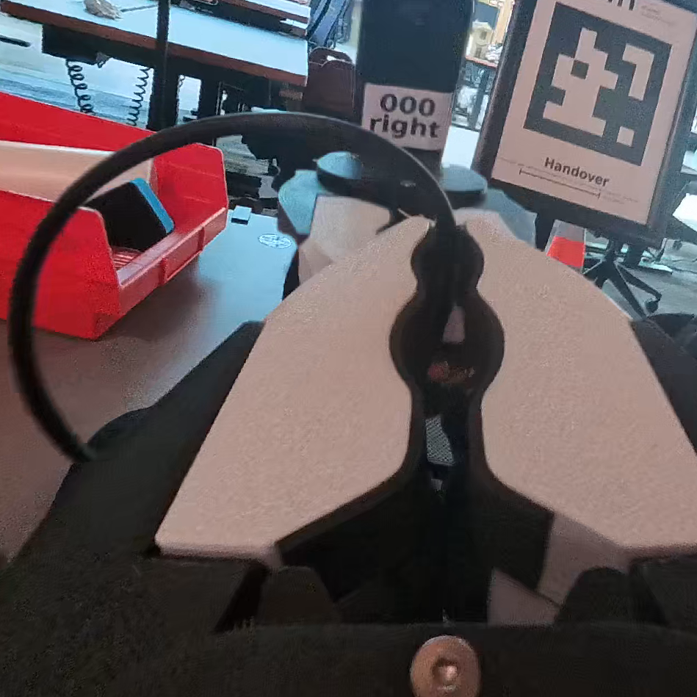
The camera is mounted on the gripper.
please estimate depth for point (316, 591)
6.4 centimetres, roughly.
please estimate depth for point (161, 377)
43.4 centimetres, roughly.
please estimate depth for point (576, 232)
149.2 centimetres, roughly.
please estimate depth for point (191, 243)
52.4 centimetres, roughly.
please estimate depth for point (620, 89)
60.4 centimetres, roughly.
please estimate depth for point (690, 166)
235.9 centimetres, roughly.
